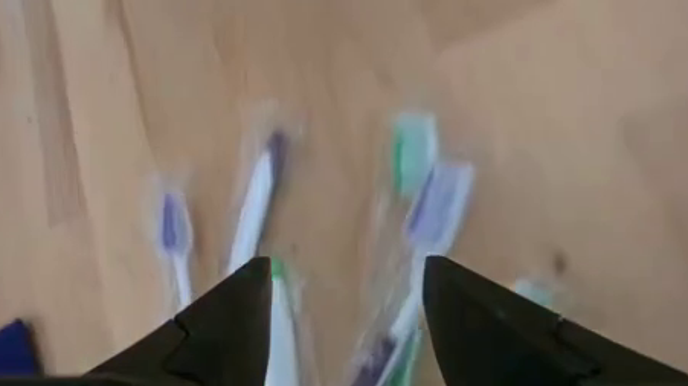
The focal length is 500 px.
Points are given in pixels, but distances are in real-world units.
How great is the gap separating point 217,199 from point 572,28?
0.157m

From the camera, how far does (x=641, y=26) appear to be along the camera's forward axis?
180 mm

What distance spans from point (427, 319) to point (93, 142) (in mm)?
211

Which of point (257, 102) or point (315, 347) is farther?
point (257, 102)

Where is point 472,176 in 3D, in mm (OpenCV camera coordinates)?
(47, -6, 189)

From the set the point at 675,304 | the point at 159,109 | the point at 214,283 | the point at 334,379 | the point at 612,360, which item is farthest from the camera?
the point at 159,109

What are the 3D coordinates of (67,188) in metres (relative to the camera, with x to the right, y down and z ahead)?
(-0.146, -0.002, 0.246)

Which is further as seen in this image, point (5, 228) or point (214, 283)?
point (5, 228)

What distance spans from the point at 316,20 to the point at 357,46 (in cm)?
2.4

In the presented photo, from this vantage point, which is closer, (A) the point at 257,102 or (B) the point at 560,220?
(B) the point at 560,220

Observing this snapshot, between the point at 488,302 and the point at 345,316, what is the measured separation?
119 millimetres

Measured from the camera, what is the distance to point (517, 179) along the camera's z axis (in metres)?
0.184

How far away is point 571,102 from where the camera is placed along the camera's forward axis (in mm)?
183

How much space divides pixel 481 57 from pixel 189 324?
162 mm

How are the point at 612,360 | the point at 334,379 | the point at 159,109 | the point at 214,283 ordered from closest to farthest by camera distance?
the point at 612,360
the point at 334,379
the point at 214,283
the point at 159,109

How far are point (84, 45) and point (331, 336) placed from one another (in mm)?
205

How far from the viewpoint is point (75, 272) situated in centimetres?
23.7

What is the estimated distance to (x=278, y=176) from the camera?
211 mm

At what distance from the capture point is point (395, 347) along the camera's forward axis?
0.186m

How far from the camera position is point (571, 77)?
0.605 feet

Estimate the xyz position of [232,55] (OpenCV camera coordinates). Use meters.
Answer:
(-0.053, -0.065, 0.228)

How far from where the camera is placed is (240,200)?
215mm

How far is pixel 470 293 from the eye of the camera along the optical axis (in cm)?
8.7
